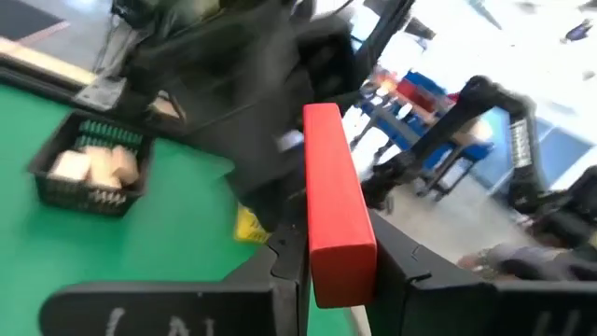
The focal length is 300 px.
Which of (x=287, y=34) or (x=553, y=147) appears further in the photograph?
(x=553, y=147)

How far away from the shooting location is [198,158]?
57.1 cm

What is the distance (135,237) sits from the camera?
1.174 feet

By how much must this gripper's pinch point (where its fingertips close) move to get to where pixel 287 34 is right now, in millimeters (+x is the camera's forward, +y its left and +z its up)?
(63, 18, 98)

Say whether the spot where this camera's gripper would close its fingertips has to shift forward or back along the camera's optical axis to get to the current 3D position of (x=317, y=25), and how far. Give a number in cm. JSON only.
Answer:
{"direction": "forward", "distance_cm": 6.8}

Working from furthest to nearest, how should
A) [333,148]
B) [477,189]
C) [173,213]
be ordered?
[477,189] > [173,213] > [333,148]

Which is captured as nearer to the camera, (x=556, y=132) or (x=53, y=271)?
(x=53, y=271)

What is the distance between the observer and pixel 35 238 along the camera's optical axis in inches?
11.73

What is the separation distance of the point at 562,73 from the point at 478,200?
2.252 metres

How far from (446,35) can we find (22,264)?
5511mm

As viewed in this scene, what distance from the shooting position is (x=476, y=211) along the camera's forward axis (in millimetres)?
4995

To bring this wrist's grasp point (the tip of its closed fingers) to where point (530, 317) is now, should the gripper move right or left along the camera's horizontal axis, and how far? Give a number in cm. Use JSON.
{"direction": "right", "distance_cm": 1.7}

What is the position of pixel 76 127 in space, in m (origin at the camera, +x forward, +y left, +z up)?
(0.407, 0.306, 0.059)

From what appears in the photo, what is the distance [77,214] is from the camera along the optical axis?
0.343 m

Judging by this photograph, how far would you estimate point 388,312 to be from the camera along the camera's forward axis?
67 millimetres

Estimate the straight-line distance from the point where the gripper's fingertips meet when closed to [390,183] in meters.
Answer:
0.726

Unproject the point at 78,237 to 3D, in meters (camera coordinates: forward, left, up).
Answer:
(0.322, 0.239, -0.072)

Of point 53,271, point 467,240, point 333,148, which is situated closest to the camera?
point 333,148

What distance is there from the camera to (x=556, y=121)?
14.554ft

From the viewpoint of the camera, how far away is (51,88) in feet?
1.621

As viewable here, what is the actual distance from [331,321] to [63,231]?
33.5cm

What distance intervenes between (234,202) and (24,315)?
0.982ft

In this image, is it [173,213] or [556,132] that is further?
[556,132]

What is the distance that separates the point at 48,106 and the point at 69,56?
2.502 metres

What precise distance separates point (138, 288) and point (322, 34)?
0.173 m

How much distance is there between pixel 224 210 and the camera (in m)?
0.484

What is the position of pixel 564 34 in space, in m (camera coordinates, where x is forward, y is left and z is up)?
(4.096, -3.607, 1.872)
